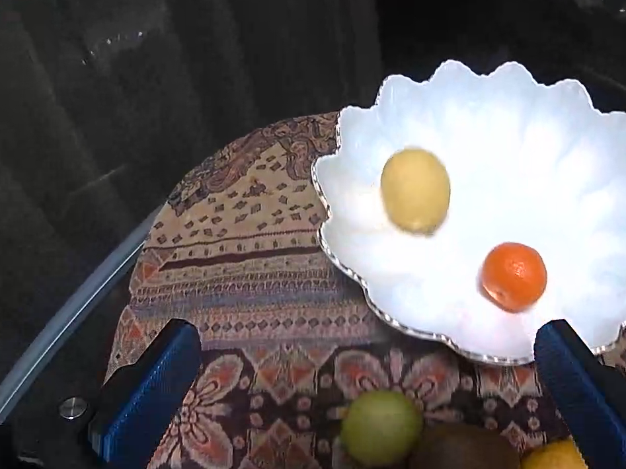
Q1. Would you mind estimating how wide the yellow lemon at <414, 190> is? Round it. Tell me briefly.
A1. Close to 2 inches.

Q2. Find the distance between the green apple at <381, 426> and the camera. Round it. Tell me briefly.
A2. Close to 8 inches.

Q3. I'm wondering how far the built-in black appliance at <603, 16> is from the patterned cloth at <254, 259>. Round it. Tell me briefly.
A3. approx 18 inches

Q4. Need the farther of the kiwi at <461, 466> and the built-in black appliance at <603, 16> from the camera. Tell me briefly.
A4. Probably the built-in black appliance.

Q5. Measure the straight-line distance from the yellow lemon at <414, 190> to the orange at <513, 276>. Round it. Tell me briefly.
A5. It comes to 4 inches.

